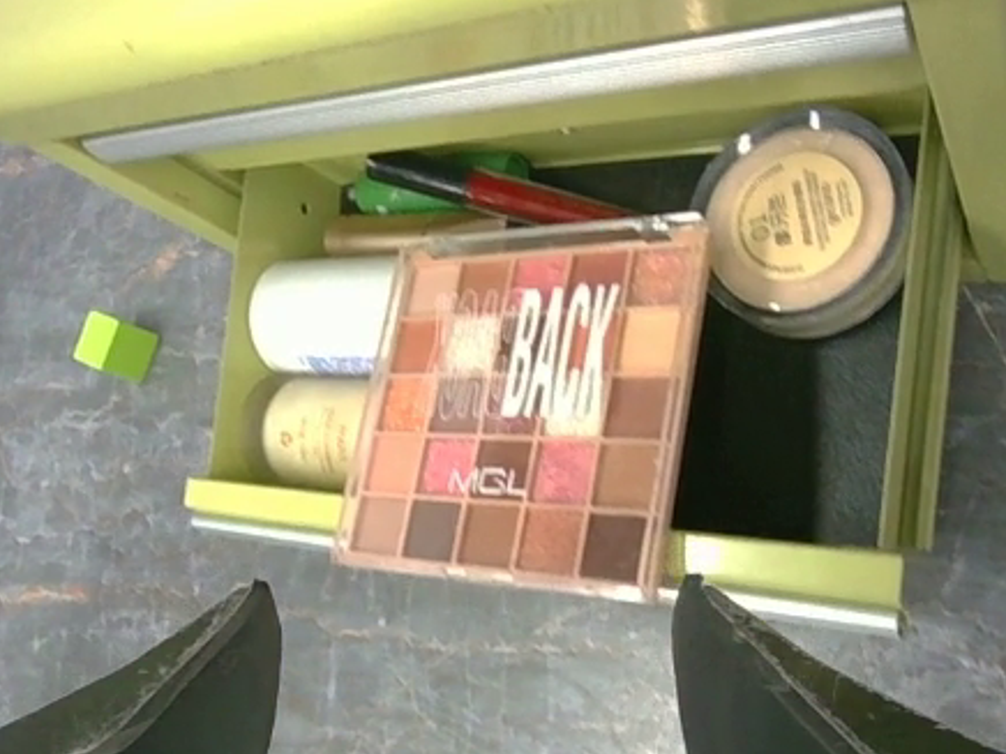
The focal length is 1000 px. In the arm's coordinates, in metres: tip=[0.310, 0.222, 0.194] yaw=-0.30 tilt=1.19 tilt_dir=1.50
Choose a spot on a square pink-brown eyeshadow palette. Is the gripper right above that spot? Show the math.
Square pink-brown eyeshadow palette: pixel (534, 374)
Where the gripper would land: (783, 675)
Error right in the picture ≈ -0.045 m
Error up in the picture ≈ 0.081 m
Picture right, in the arm's axes = (cos(yaw), sin(yaw)) = (cos(-0.30), sin(-0.30)) = (0.955, -0.296)
Picture up, in the arm's axes = (-sin(yaw), cos(yaw)) = (0.296, 0.955)
Move = error right × picture right + error up × picture up = -0.045 × (0.955, -0.296) + 0.081 × (0.296, 0.955) = (-0.019, 0.091) m
Target = tip + move = (0.310, 0.222) + (-0.019, 0.091) = (0.291, 0.313) m
Distance to move = √((-0.019)² + 0.091²) = 0.093 m
Lined up (within 0.02 m)? 0.093 ≥ 0.02, so no
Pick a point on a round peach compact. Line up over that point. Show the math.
Round peach compact: pixel (804, 190)
Where the gripper would land: (783, 675)
Error right in the picture ≈ 0.029 m
Error up in the picture ≈ 0.129 m
Picture right, in the arm's axes = (cos(yaw), sin(yaw)) = (cos(-0.30), sin(-0.30)) = (0.955, -0.296)
Picture up, in the arm's axes = (-sin(yaw), cos(yaw)) = (0.296, 0.955)
Move = error right × picture right + error up × picture up = 0.029 × (0.955, -0.296) + 0.129 × (0.296, 0.955) = (0.066, 0.115) m
Target = tip + move = (0.310, 0.222) + (0.066, 0.115) = (0.376, 0.337) m
Distance to move = √(0.066² + 0.115²) = 0.133 m
Lined up before the move (within 0.02 m)? 0.133 ≥ 0.02, so no
